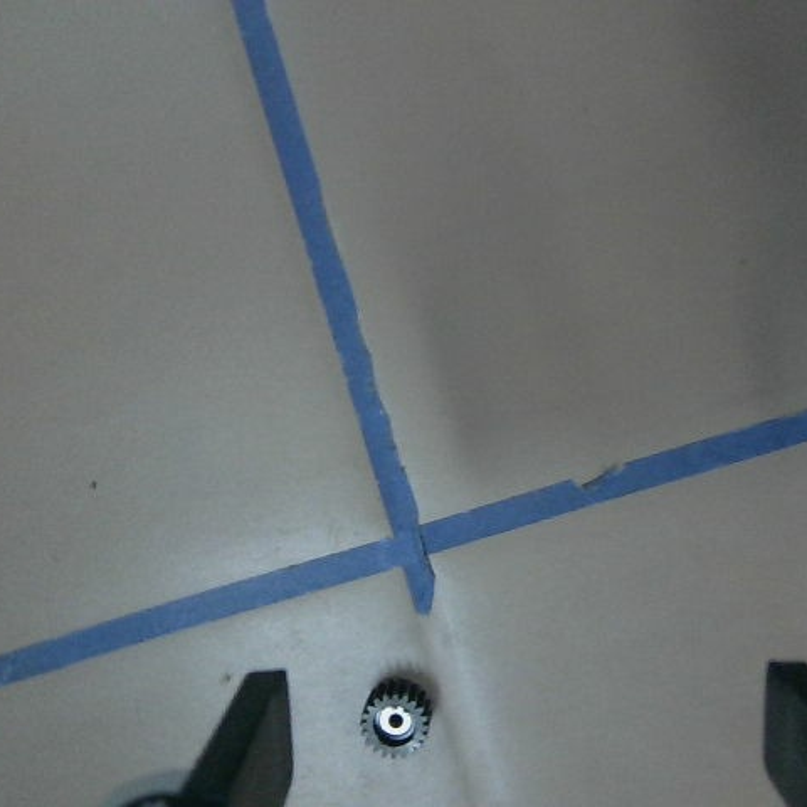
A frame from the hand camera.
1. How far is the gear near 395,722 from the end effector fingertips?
0.107 m.
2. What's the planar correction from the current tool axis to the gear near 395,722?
Left by 0.034 m, down by 0.055 m.
